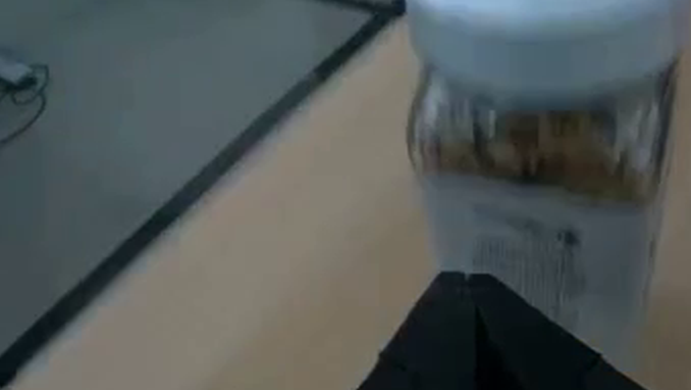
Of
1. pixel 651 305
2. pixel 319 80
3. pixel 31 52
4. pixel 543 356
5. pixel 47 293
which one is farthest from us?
pixel 31 52

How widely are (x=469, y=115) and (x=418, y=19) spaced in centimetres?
1.6

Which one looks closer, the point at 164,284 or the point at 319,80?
the point at 164,284

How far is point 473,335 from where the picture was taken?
7.9cm

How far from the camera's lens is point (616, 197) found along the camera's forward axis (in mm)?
95

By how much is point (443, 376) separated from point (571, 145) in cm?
4.0

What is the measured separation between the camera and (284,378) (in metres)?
0.170

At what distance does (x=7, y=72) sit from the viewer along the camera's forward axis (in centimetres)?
227.9

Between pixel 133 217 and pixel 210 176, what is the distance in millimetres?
208

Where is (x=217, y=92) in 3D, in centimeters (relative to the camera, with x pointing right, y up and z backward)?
(-36.6, 29.5, -195.7)

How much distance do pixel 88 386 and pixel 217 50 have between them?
2027mm

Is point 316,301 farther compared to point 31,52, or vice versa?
point 31,52

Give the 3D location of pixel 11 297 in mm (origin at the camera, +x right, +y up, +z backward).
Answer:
(-753, -232, -1576)

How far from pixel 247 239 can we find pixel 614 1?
15.0 centimetres

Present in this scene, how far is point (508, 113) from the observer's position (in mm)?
90

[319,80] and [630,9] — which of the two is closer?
[630,9]

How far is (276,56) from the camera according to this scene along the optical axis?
201.7 centimetres

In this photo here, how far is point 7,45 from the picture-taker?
8.043 feet

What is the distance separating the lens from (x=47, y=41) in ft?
7.902

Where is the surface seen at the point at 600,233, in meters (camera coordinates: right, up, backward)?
(0.041, -0.006, -0.102)

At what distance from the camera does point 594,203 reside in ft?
0.318

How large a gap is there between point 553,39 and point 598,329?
0.066 m

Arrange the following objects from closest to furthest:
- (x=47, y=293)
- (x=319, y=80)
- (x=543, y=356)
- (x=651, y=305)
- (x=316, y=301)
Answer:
(x=543, y=356)
(x=651, y=305)
(x=316, y=301)
(x=47, y=293)
(x=319, y=80)
